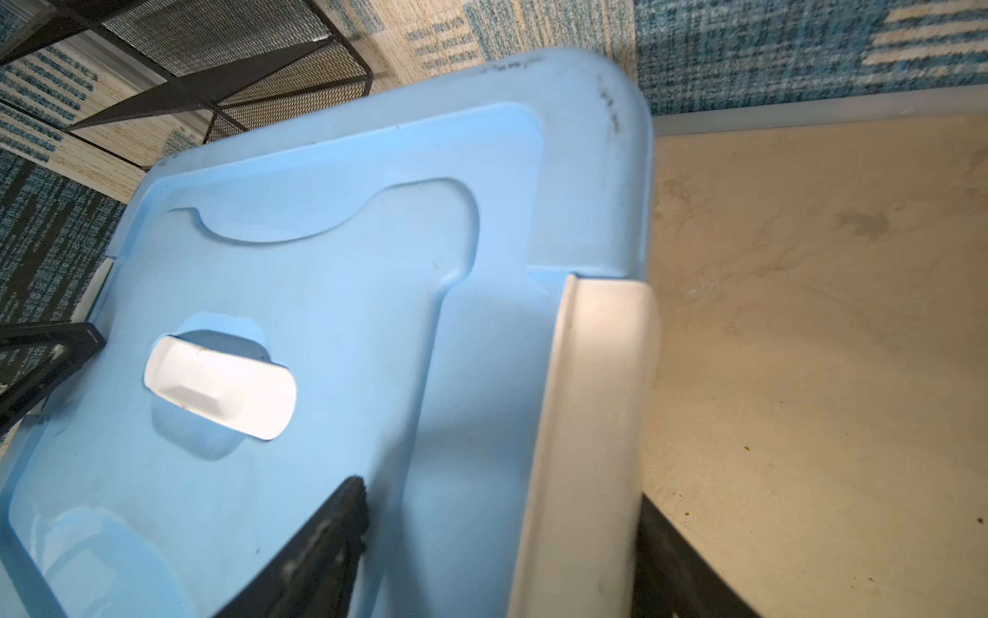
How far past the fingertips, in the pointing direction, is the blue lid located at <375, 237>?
Around 5.9 centimeters forward.

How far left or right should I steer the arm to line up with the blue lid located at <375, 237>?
For the blue lid located at <375, 237>: 3.8 centimeters to the left.

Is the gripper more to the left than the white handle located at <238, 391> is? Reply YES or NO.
NO

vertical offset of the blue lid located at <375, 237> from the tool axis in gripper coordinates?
For the arm to point straight at the blue lid located at <375, 237>, its up/down shift in the tool frame is 5.2 centimeters up.

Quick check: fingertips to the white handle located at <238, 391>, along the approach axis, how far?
I'd say 4.1 centimeters.

